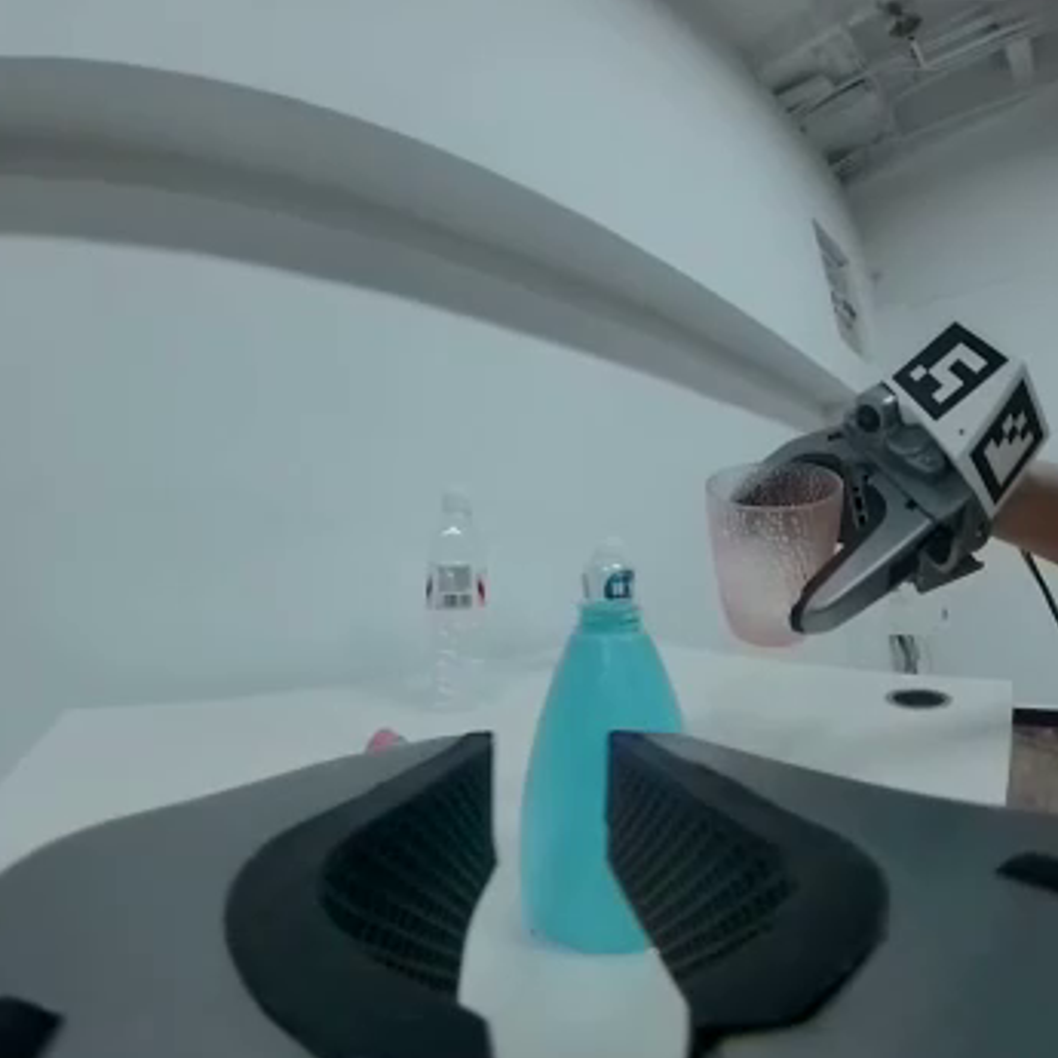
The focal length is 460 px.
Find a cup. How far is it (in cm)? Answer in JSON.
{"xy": [774, 519], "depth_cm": 22.0}
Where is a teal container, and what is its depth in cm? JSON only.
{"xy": [611, 685], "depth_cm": 17.2}
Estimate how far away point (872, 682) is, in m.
0.448
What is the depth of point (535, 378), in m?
0.812
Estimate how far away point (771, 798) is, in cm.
7.2
